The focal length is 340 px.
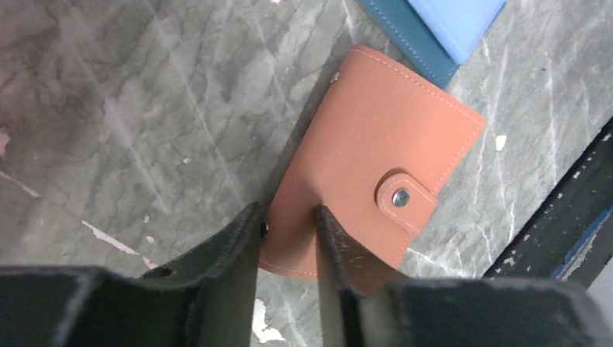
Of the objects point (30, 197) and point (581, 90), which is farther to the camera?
point (581, 90)

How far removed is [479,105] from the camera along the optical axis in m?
0.193

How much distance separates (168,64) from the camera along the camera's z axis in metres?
0.124

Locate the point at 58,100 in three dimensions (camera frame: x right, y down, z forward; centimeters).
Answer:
(-8.5, -2.5, 11.4)

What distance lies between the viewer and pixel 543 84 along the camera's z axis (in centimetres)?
21.0

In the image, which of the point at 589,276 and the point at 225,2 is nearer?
the point at 225,2

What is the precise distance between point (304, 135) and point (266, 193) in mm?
32

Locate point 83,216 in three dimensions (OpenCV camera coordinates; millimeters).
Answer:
(-85, 16, 126)

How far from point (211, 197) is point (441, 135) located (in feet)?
0.352

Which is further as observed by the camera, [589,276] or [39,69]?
[589,276]

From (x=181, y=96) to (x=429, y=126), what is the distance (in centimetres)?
10.7

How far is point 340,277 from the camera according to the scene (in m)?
0.073

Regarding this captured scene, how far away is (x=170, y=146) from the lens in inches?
5.20

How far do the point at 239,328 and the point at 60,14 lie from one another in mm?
114

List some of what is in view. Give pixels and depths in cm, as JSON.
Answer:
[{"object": "card holder", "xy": [371, 158], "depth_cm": 15.1}]

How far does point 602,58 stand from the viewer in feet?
0.744

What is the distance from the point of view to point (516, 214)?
233 millimetres

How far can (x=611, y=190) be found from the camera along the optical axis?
0.272 m
